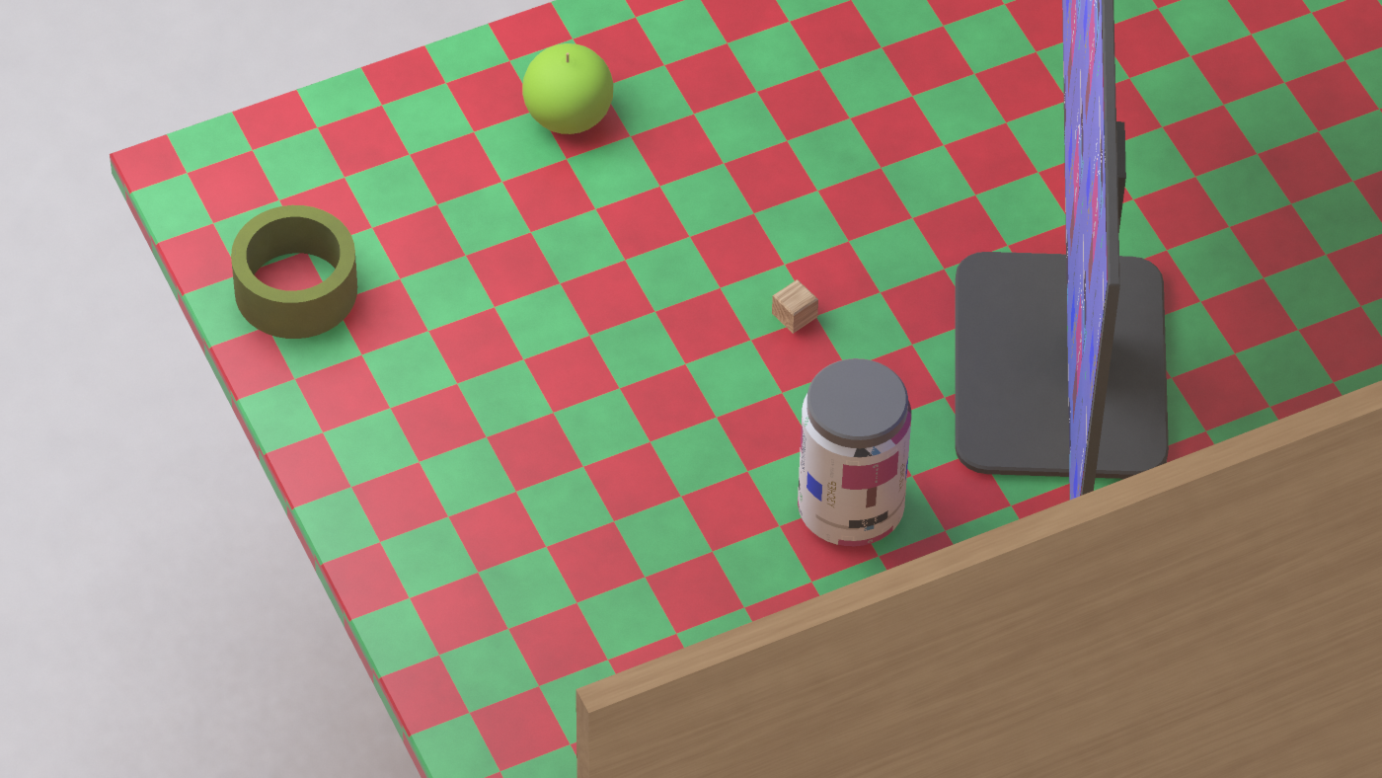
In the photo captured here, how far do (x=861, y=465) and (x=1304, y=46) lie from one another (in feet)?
2.172

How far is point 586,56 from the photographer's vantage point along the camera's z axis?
426.3 centimetres

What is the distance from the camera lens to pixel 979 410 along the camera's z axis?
4.122 meters

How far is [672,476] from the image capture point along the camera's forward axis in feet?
13.426

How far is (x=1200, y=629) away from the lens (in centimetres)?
358.6

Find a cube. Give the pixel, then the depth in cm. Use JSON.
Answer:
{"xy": [795, 306], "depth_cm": 416.1}

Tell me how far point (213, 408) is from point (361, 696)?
35.8cm

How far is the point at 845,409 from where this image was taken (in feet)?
12.969

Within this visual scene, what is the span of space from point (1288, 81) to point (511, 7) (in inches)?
42.62

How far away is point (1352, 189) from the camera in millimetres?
4275

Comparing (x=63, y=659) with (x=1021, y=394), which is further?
(x=63, y=659)

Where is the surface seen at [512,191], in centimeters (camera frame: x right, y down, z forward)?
(-14.7, -16.4, 426.3)

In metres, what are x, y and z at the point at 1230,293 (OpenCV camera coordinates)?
(0.441, -0.078, 4.208)

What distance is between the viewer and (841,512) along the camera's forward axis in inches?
157.97

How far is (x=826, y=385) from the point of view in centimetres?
396.6

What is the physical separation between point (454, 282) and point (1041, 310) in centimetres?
47.9

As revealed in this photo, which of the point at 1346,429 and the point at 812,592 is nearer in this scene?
the point at 1346,429

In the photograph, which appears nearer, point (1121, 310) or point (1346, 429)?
point (1346, 429)
